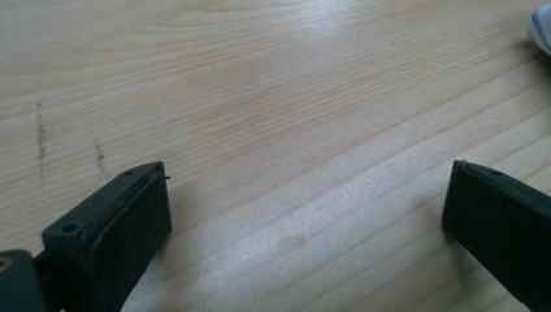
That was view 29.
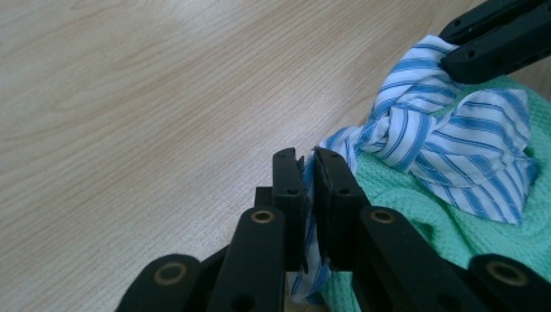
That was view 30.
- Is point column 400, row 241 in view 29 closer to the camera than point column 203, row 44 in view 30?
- Yes.
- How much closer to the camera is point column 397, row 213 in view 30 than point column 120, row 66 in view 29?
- 6.1 cm.
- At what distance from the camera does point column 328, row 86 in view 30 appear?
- 15.1 cm.
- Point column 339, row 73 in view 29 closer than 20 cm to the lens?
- Yes.
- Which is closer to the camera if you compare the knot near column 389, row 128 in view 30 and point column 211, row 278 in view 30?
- Point column 211, row 278 in view 30.
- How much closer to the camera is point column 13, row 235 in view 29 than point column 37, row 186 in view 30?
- 2.1 cm.
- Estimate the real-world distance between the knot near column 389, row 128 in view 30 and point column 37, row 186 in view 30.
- 14.4 cm.
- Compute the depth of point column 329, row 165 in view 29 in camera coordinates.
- 10.6 cm.
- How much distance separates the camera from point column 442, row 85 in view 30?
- 12.1 cm.
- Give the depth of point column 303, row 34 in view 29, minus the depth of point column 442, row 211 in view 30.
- 3.3 cm.
